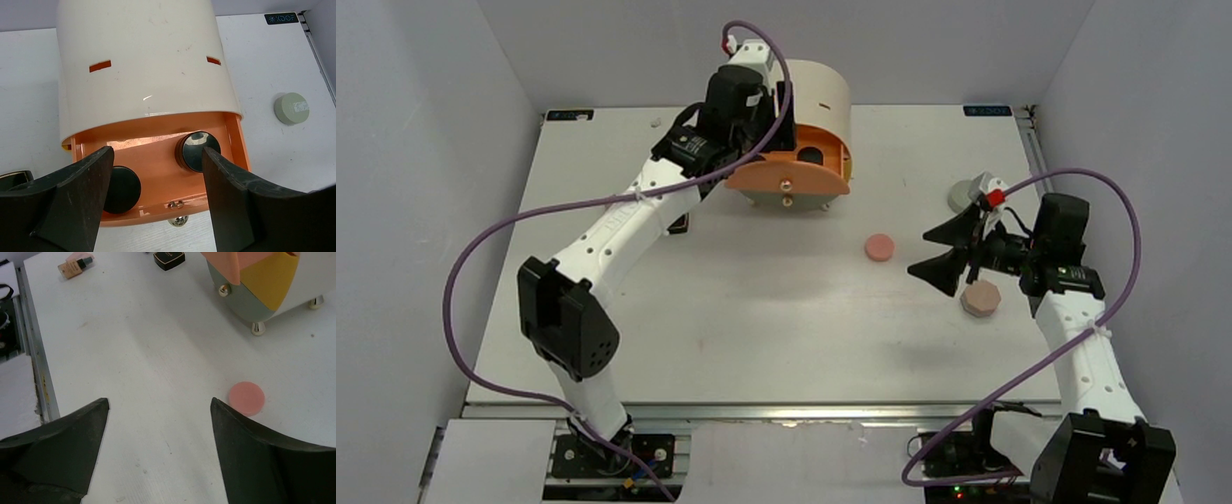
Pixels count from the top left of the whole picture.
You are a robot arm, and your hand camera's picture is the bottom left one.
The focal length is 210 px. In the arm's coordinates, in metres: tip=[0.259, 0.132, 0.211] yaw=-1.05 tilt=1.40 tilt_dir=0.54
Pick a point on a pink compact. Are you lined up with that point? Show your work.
Pink compact: pixel (247, 398)
Going straight down, the gripper lands at: (179, 453)
Gap right in the picture: about 0.109 m
Gap up in the picture: about 0.078 m
Picture right, in the arm's axes = (cos(yaw), sin(yaw)) = (cos(-1.05), sin(-1.05)) = (0.498, -0.867)
Picture up, in the arm's axes = (-sin(yaw), cos(yaw)) = (0.867, 0.498)
Move = gap right * picture right + gap up * picture up = 0.109 * (0.498, -0.867) + 0.078 * (0.867, 0.498) = (0.122, -0.056) m
New position = tip + move = (0.259, 0.132) + (0.122, -0.056) = (0.381, 0.076) m
Distance to move = sqrt(0.122^2 + (-0.056)^2) = 0.134 m
Lined up (within 0.02 m)? 0.134 >= 0.02, so no
